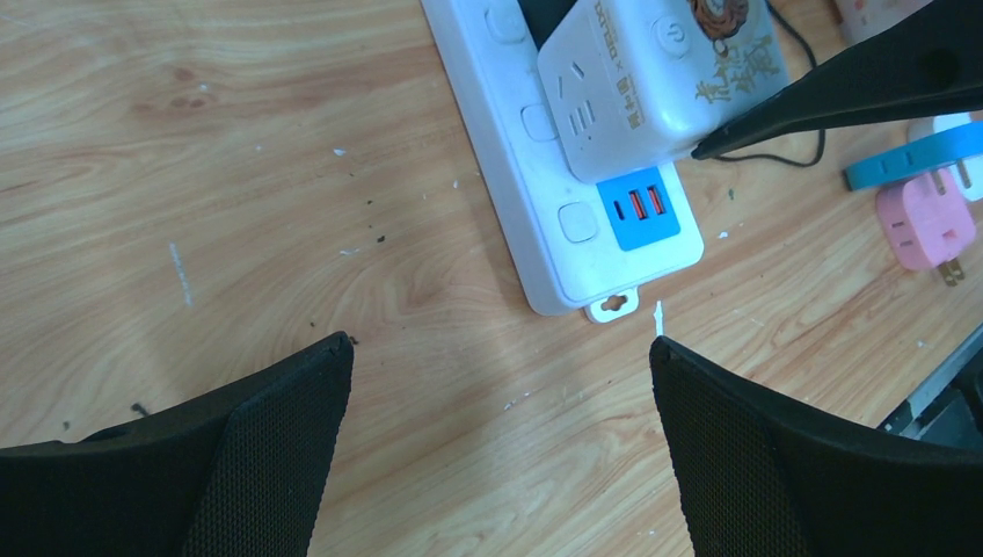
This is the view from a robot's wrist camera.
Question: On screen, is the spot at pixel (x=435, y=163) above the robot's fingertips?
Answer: Yes.

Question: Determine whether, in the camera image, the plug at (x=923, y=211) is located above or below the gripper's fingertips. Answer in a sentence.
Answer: In the camera image, the plug at (x=923, y=211) is above the gripper's fingertips.

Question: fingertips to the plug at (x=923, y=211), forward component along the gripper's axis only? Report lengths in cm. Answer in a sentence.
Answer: The forward distance from the fingertips along the tool axis to the plug at (x=923, y=211) is 15.5 cm.

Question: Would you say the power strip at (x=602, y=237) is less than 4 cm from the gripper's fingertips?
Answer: no

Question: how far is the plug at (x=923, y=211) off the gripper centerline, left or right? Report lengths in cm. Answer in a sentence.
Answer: The off-center distance of the plug at (x=923, y=211) from the gripper centerline is 26.0 cm to the right.

